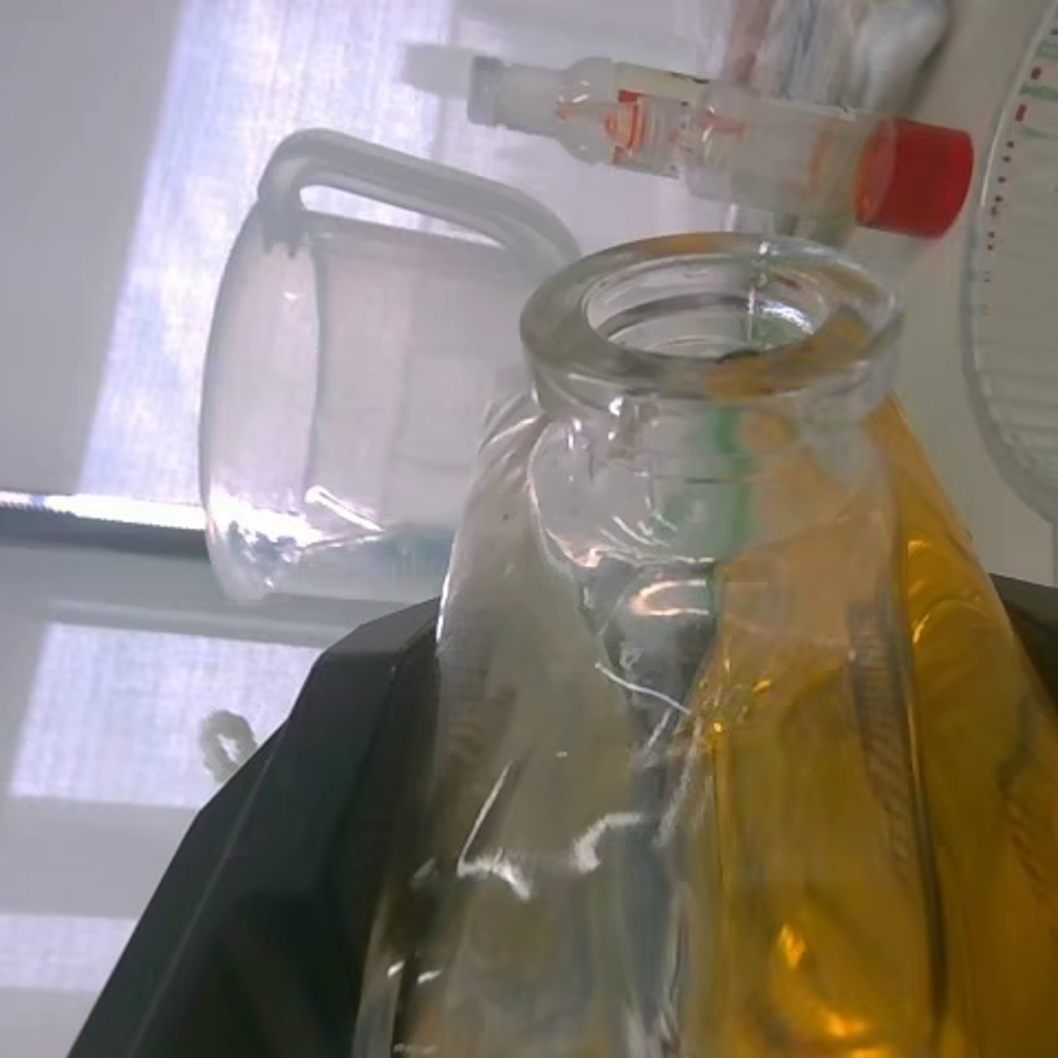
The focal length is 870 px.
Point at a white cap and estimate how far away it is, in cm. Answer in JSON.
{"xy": [516, 98], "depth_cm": 51.8}
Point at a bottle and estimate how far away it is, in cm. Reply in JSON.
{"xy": [805, 159], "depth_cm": 31.1}
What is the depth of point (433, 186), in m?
0.361
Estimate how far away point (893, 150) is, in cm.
30.3
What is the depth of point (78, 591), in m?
0.744
